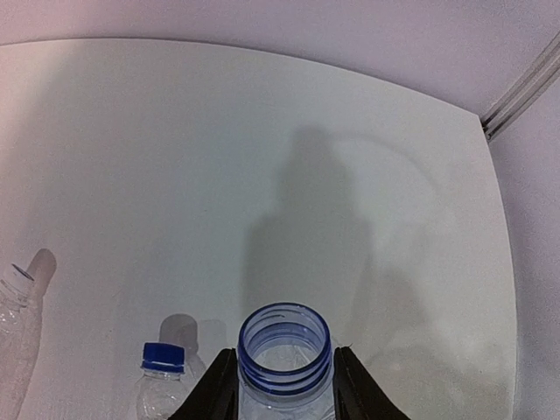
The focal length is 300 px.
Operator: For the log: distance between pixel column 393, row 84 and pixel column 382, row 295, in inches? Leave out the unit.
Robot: 11.4
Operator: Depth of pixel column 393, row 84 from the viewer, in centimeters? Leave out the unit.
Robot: 37.7
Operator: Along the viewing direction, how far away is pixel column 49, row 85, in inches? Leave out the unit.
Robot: 11.3
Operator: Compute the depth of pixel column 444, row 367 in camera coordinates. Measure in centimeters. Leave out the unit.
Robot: 23.2
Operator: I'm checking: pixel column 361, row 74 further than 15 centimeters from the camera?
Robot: Yes
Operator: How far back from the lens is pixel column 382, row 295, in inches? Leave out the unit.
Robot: 10.0
